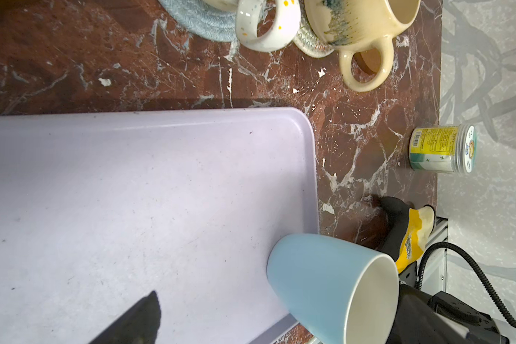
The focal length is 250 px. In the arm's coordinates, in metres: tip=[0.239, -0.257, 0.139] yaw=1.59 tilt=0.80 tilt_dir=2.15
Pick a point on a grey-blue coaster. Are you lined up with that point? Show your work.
Grey-blue coaster: at (207, 21)
Where the gripper would land, going straight down: (166, 230)
Offset right in the image ≈ 0.034 m
Offset up in the image ≈ 0.152 m
Image right, in the arm's axes = (cos(yaw), sin(yaw)) = (cos(1.59), sin(1.59)) = (-0.019, 1.000)
Image up, in the arm's axes = (-sin(yaw), cos(yaw)) = (-1.000, -0.019)
Move = offset right * image right + offset up * image up = 0.034 * (-0.019, 1.000) + 0.152 * (-1.000, -0.019) = (-0.153, 0.031) m
New position = tip + move = (0.239, -0.257) + (-0.153, 0.031) = (0.086, -0.226) m
Distance to move = sqrt((-0.153)^2 + 0.031^2) = 0.156 m
Lined up (within 0.02 m)? 0.156 >= 0.02, so no
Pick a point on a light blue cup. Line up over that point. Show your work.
Light blue cup: at (334, 280)
Where the gripper would land, going straight down: (166, 230)
Offset right in the image ≈ 0.094 m
Offset up in the image ≈ -0.036 m
Image right, in the arm's axes = (cos(yaw), sin(yaw)) = (cos(1.59), sin(1.59)) = (-0.019, 1.000)
Image up, in the arm's axes = (-sin(yaw), cos(yaw)) = (-1.000, -0.019)
Move = offset right * image right + offset up * image up = 0.094 * (-0.019, 1.000) + (-0.036) * (-1.000, -0.019) = (0.034, 0.095) m
New position = tip + move = (0.239, -0.257) + (0.034, 0.095) = (0.273, -0.162) m
Distance to move = sqrt(0.034^2 + 0.095^2) = 0.101 m
Lined up before moving (within 0.02 m)? 0.101 >= 0.02, so no
